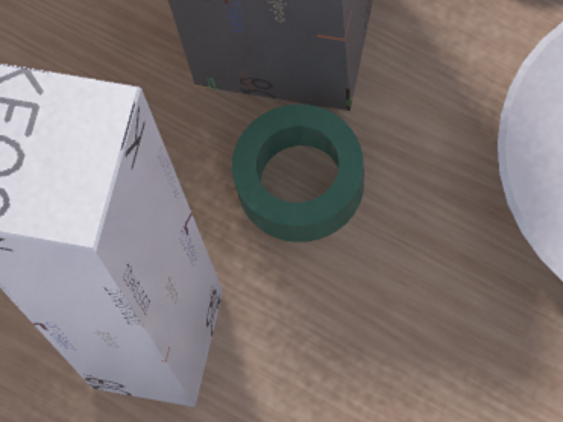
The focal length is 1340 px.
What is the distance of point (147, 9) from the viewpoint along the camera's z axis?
0.572 metres

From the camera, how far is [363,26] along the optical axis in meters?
0.545

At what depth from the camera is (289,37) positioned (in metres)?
0.499

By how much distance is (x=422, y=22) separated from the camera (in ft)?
1.838

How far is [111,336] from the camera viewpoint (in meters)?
0.427

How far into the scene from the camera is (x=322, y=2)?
0.469 meters

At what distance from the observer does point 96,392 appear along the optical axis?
51.4 centimetres

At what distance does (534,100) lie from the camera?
20.68 inches

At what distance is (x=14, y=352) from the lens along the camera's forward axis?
1.715ft
